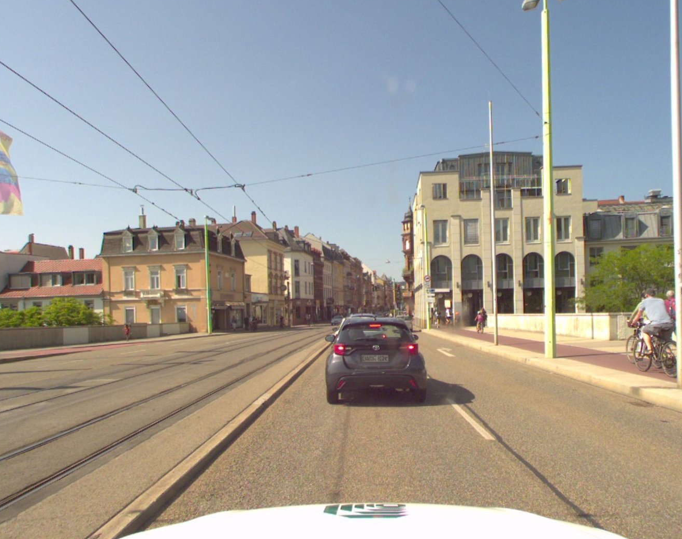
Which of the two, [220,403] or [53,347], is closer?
[220,403]

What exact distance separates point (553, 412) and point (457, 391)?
2.51 m

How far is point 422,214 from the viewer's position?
157 feet

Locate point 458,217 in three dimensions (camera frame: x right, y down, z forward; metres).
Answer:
(11.05, -4.67, 47.38)

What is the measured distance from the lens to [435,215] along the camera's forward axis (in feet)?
156

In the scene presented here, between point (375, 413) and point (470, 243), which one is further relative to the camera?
point (470, 243)

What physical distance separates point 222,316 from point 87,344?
22.6 meters

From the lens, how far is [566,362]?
12.9 metres

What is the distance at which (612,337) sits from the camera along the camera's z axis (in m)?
19.6

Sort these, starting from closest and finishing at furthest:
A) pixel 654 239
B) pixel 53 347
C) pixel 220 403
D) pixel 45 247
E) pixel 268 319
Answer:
1. pixel 220 403
2. pixel 53 347
3. pixel 654 239
4. pixel 268 319
5. pixel 45 247

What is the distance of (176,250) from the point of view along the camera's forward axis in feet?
168

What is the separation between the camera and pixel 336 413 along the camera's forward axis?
24.9ft

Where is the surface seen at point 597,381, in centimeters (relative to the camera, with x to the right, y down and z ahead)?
(534, 229, 1009)

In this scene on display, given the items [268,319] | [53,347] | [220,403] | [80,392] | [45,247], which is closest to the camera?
[220,403]

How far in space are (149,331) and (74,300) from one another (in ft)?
23.2

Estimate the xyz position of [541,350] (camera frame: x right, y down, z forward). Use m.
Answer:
(6.77, 2.70, 16.51)

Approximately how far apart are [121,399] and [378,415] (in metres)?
4.77

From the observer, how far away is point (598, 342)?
1858 centimetres

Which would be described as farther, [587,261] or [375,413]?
[587,261]

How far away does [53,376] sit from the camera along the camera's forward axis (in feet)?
47.9

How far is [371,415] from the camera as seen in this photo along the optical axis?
299 inches

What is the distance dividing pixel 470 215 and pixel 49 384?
4103cm

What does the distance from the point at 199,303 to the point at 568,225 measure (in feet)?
120
